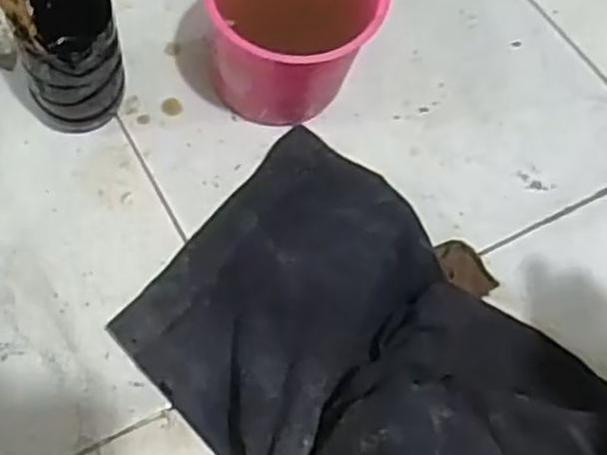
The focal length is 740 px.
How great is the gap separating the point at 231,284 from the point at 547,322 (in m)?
0.237

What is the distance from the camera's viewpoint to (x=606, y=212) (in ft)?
2.240

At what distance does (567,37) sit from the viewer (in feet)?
2.460

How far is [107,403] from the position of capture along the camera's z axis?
548mm

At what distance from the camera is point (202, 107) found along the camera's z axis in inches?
25.95

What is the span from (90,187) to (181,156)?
0.274 ft

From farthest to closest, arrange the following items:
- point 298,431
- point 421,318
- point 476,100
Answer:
point 476,100
point 421,318
point 298,431

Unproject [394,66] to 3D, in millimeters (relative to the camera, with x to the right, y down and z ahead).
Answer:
(78, -148, 709)

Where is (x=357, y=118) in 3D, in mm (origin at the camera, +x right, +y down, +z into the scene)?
(44, -98, 686)

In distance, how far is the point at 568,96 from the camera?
72.3 cm

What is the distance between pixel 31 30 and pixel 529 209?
1.412ft

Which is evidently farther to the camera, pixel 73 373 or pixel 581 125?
pixel 581 125

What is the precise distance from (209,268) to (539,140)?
311mm

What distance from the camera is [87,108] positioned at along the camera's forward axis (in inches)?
23.86

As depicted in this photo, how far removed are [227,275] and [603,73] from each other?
39.5 centimetres

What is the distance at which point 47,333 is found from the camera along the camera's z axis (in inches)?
22.04

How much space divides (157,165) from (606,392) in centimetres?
36.9

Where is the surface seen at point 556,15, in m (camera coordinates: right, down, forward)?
(0.228, -0.201, 0.762)

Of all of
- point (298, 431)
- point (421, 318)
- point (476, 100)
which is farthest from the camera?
point (476, 100)

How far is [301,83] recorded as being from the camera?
2.030ft

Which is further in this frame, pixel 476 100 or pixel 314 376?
pixel 476 100

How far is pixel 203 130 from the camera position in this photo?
651mm
